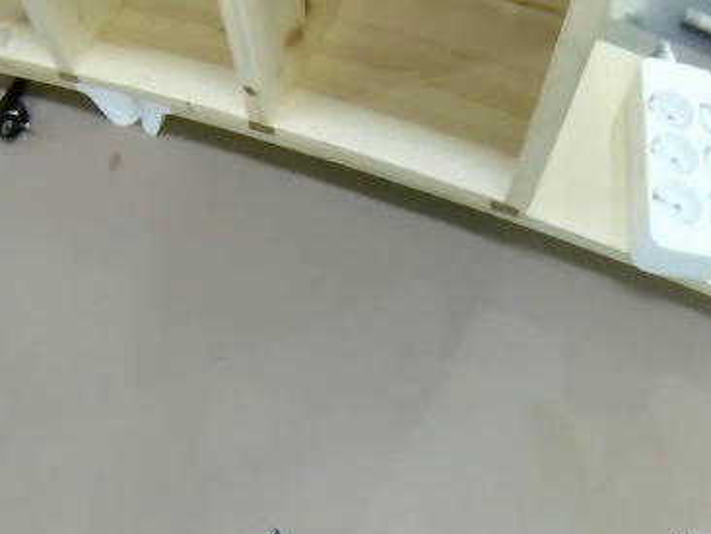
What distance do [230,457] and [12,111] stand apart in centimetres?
39.2

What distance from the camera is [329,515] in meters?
0.470

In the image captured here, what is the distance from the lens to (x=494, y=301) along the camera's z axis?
53.2 centimetres

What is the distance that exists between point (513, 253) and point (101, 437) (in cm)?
34.9

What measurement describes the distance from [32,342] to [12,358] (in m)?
0.021

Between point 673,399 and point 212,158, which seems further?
point 212,158

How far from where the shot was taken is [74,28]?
53.1cm

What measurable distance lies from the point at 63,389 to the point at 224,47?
0.297 meters

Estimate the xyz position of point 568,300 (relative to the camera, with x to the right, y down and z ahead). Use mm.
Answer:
(165, 24, 531)

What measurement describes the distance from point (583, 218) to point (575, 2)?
22.8cm

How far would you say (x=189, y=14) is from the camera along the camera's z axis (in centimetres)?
57.0

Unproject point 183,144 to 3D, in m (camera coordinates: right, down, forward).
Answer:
(-0.151, -0.108, 0.599)

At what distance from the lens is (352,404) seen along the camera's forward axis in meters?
0.503

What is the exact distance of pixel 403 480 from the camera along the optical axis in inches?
18.86

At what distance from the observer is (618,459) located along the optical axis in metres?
0.479

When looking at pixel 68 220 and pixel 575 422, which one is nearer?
pixel 575 422

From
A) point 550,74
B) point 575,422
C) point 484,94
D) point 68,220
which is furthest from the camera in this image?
point 68,220

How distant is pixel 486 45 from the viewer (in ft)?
1.785

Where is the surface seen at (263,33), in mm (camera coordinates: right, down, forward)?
(-64, -155, 450)

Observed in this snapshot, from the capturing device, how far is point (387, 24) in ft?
1.824

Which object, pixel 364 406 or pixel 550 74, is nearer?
pixel 550 74

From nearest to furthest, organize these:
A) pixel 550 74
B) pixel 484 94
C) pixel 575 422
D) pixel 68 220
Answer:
pixel 550 74 < pixel 575 422 < pixel 484 94 < pixel 68 220

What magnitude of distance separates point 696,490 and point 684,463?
0.076 feet
